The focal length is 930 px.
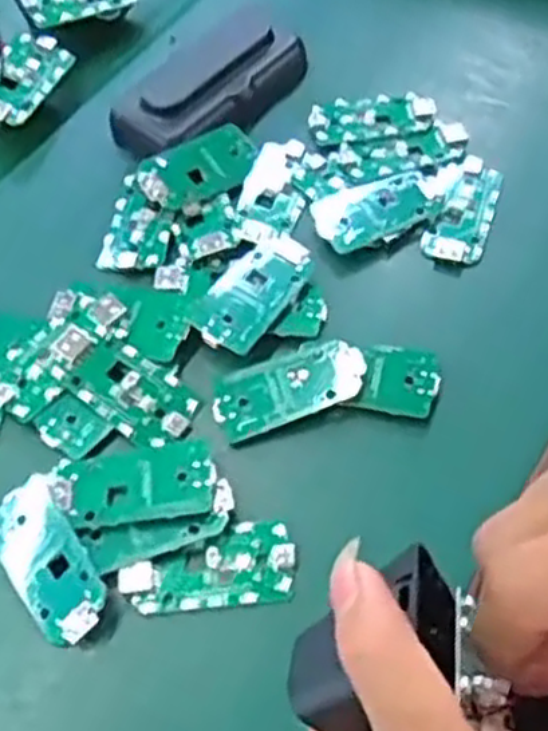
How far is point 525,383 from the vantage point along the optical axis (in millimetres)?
416

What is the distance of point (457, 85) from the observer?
49.5 centimetres

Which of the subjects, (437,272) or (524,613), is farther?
(437,272)

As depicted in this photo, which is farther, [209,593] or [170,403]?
[170,403]

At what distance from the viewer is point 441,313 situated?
0.424 m

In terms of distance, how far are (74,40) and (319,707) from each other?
432 millimetres

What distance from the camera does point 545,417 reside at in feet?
1.343

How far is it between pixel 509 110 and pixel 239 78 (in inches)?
5.64

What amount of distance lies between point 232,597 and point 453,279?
0.585 ft

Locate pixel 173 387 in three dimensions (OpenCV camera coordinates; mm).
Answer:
(-42, 9, 404)

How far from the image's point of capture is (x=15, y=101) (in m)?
0.489

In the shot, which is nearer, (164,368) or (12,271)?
(164,368)

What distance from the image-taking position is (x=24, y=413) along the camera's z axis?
0.402 metres

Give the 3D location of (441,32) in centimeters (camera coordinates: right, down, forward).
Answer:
(9.6, -19.1, 52.0)

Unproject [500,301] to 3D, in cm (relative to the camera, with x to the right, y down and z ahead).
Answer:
(10.7, -3.0, 43.1)

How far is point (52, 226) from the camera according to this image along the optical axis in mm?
465

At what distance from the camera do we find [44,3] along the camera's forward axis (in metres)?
0.524

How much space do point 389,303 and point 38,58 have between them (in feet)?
0.778

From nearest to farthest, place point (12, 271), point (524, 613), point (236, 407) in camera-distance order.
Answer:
point (524, 613), point (236, 407), point (12, 271)

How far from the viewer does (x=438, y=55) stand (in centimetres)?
51.0

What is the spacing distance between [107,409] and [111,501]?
0.043 m

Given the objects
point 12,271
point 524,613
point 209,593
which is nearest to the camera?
point 524,613

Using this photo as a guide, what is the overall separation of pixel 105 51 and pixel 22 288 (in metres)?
0.184
